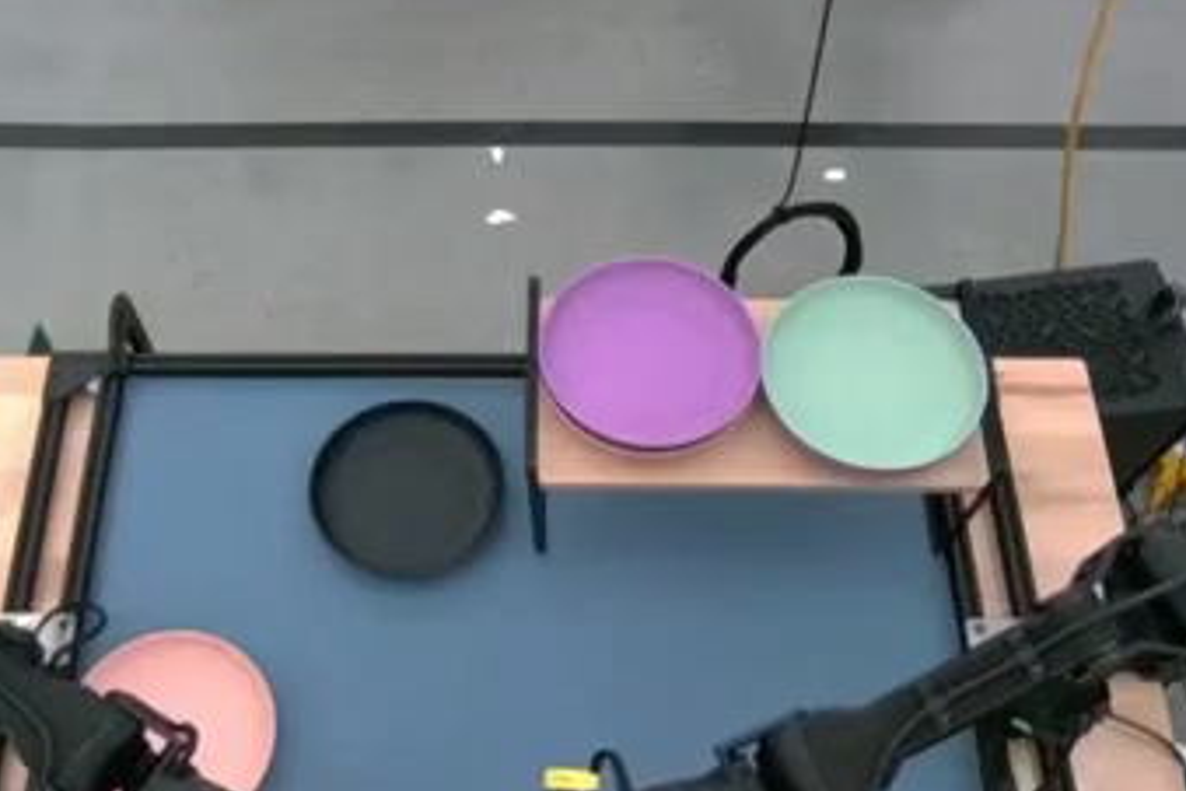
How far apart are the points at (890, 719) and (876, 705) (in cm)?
1.2
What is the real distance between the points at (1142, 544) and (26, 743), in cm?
70.3
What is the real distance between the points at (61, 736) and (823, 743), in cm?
48.1
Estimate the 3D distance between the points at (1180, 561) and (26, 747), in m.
0.713
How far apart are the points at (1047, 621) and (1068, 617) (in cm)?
1.2
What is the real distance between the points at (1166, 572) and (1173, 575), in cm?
0.4
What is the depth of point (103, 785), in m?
0.714
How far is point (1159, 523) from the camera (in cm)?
68.2
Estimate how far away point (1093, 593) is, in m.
0.645
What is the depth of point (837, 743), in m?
0.695
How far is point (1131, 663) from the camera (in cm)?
66.1
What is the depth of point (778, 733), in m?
0.710
